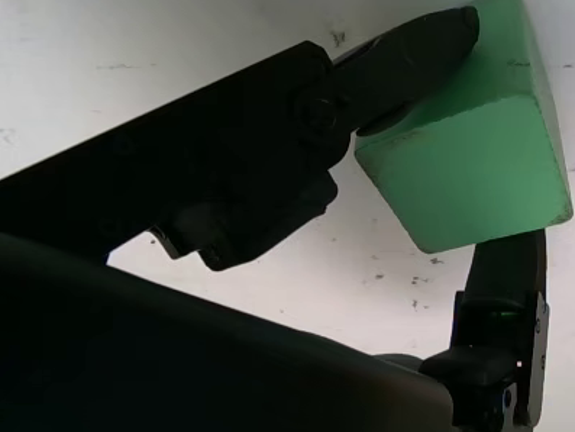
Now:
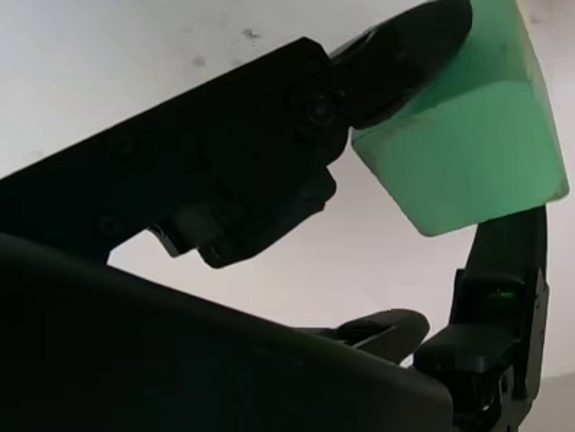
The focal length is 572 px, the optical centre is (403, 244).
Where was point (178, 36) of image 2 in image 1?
[364, 260]
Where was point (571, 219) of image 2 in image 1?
out of view
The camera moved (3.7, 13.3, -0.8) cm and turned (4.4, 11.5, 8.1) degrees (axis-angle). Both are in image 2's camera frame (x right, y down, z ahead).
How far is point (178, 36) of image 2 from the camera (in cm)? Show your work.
Match in image 1: (364, 260)
Lens distortion: small
With the camera's turn undone = (364, 260) rotated by (-4.4, -11.5, -8.1) degrees = (251, 319)
Parallax in y = 319 - 36 = 283 px
Pixels from centre = 319 - 244 = 75 px
Depth = (focal length * move down - pixels from centre * move ahead) / parallax = (572 * 13.3 - 75 * (-0.8)) / 283 = (7607.6 - (-60)) / 283 = 7667.6 / 283 = 27.1 cm
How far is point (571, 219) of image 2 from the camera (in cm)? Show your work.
Match in image 1: out of view, so can't triangulate
Depth by eye: about 46.8 cm
